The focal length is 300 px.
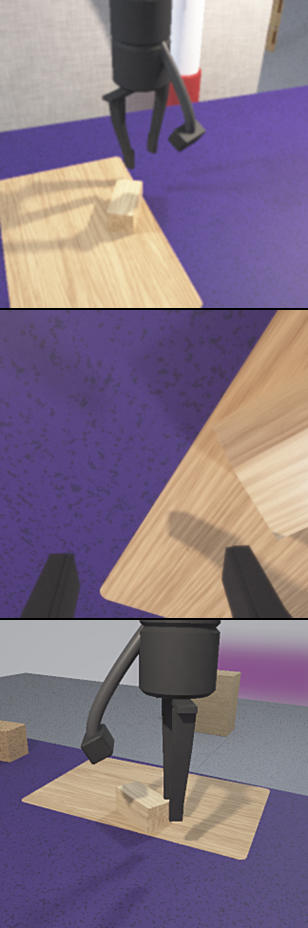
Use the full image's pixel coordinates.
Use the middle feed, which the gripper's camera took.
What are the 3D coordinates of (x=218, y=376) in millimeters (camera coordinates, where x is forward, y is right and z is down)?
(111, 24, -32)

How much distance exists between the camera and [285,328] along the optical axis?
0.104 m

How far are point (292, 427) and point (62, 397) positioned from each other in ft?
0.267

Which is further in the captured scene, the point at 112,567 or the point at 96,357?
the point at 112,567

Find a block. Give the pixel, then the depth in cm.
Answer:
(298,445), 8.8 cm

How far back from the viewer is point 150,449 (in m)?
0.126

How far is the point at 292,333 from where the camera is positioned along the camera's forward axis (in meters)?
0.104

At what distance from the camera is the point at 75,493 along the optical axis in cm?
13.6

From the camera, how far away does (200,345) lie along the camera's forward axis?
10.6 cm

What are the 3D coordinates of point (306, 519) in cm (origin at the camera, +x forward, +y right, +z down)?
(10.2, 5.2, 1.9)

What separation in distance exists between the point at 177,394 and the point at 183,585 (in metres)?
0.110

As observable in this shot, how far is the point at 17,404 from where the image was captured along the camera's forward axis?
115 mm

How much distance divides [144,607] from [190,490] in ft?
0.287

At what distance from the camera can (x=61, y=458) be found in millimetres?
127

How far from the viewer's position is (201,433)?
12.2 cm

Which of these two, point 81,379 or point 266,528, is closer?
point 81,379

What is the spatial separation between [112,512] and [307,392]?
95 mm
